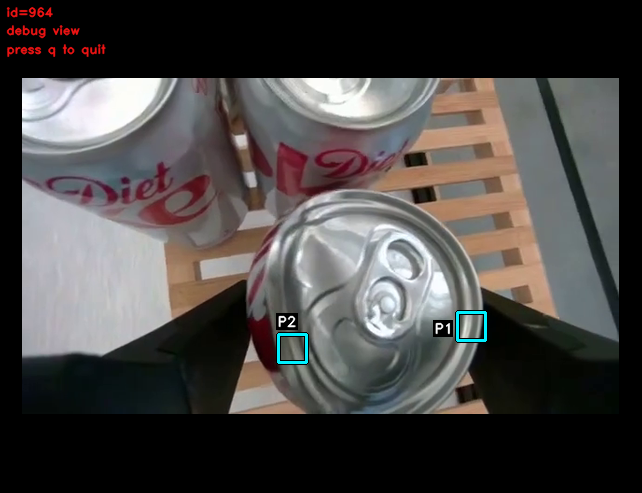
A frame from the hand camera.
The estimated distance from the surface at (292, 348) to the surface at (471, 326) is 4 cm.
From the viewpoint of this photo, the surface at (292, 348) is 7 cm away.
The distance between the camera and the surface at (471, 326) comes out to 7 cm.
